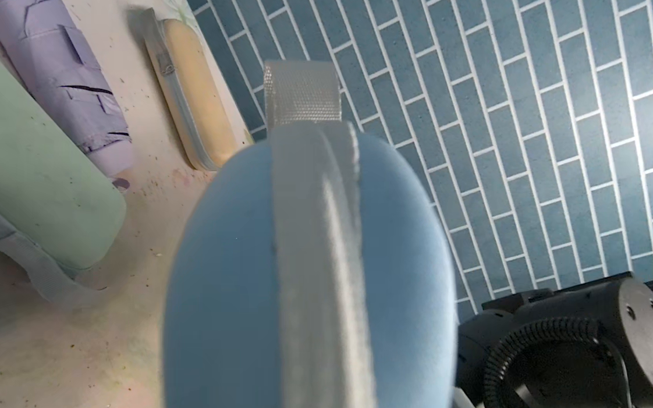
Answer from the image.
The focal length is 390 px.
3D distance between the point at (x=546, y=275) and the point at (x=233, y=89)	26.7 in
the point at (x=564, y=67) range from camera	23.9 in
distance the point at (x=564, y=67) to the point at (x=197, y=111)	21.8 in
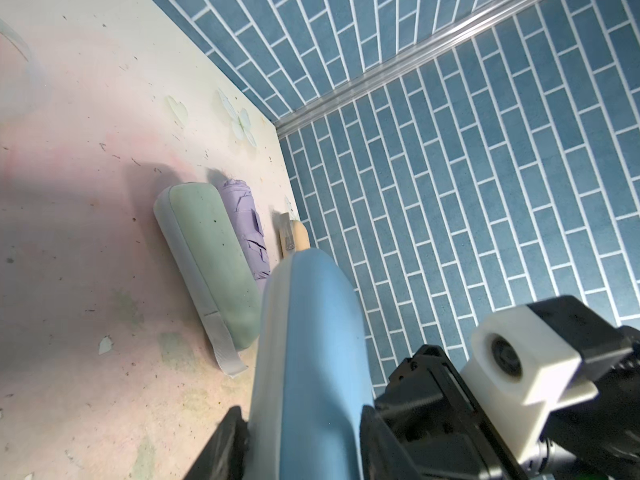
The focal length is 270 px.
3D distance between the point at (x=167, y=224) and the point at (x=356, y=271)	21.7 in
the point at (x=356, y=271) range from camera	28.7 in
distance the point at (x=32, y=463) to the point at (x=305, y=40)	25.7 in
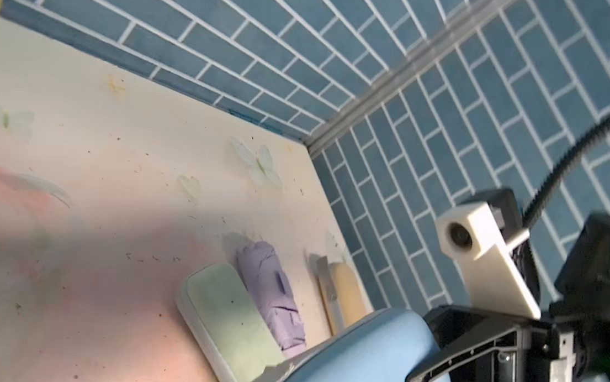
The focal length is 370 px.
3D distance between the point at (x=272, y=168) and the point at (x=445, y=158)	13.6 in
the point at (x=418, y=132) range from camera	31.5 in
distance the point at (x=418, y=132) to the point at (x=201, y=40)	17.9 in
